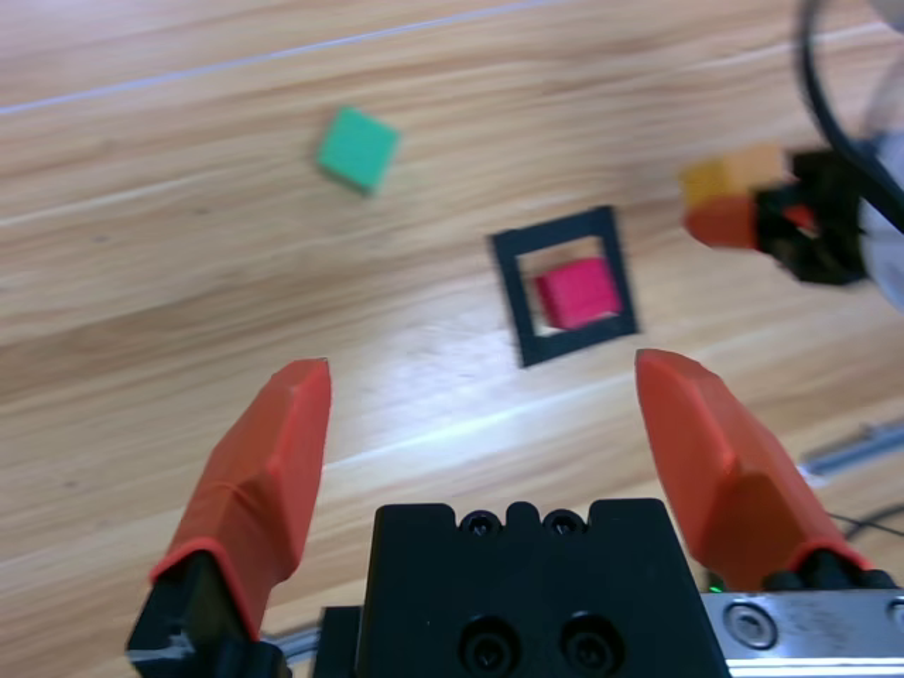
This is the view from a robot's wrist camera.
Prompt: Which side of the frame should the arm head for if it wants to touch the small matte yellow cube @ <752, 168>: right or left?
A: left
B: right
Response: B

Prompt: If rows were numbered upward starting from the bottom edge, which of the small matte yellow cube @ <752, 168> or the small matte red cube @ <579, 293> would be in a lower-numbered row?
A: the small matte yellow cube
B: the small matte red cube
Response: B

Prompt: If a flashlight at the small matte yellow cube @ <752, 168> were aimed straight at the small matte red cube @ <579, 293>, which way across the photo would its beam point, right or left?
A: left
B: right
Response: A

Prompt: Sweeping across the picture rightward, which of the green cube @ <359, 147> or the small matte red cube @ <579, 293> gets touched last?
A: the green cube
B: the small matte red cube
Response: B

